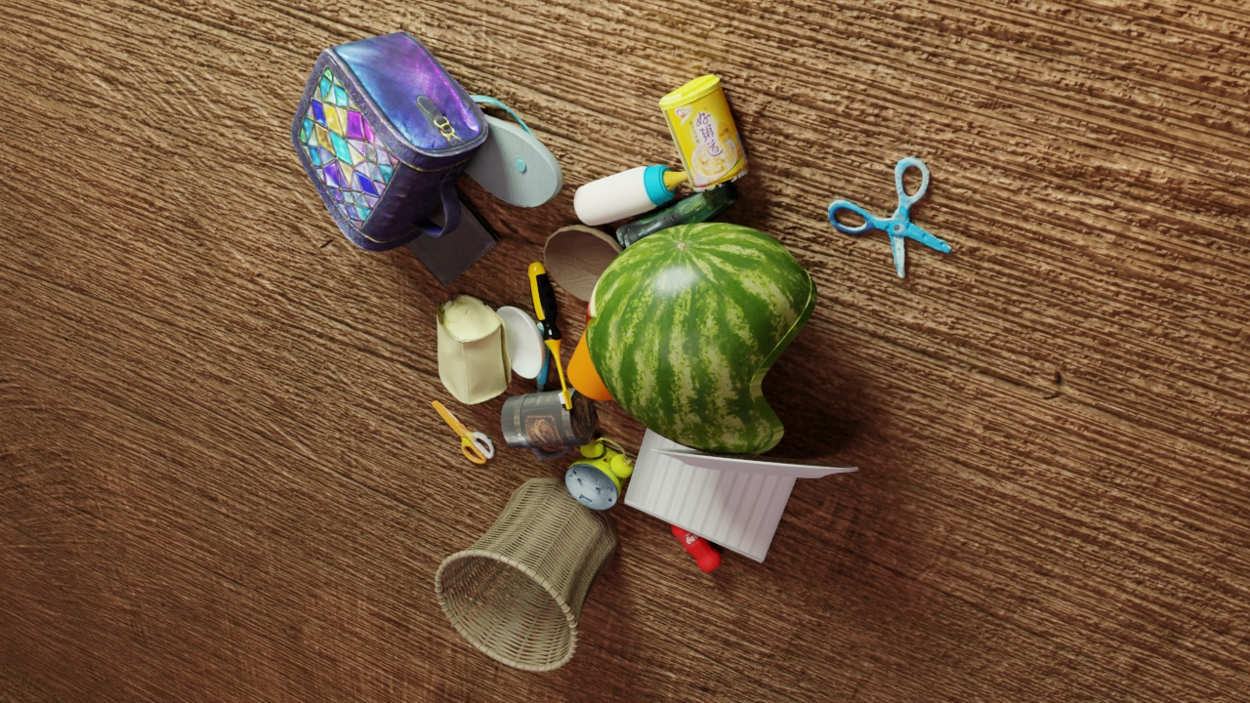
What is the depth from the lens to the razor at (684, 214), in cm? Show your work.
Edges: (616, 237), (737, 194)
Real size across the view ≈ 14.6 cm
Size in the image = √((737 - 616)² + (237 - 194)²) = 128 px
Focal length ≈ 900 px
Distance = focal length × real size / size in the image = 900 × 14.6 / 128 = 102.7 cm
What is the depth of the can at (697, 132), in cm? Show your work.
Edges: (685, 83), (720, 183)
Real size across the view ≈ 11.2 cm
Size in the image = √((720 - 685)² + (183 - 83)²) = 106 px
Distance = focal length × real size / size in the image = 900 × 11.2 / 106 = 95.1 cm
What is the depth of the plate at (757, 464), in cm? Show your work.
Edges: (657, 452), (851, 472)
Real size across the view ≈ 23.1 cm
Size in the image = √((851 - 657)² + (472 - 452)²) = 195 px
Distance = focal length × real size / size in the image = 900 × 23.1 / 195 = 106.6 cm
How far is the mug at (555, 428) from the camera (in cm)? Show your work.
Edges: (500, 421), (597, 421)
Real size across the view ≈ 13.5 cm
Size in the image = 597 - 500 = 97 px
Distance = focal length × real size / size in the image = 900 × 13.5 / 97 = 125.3 cm
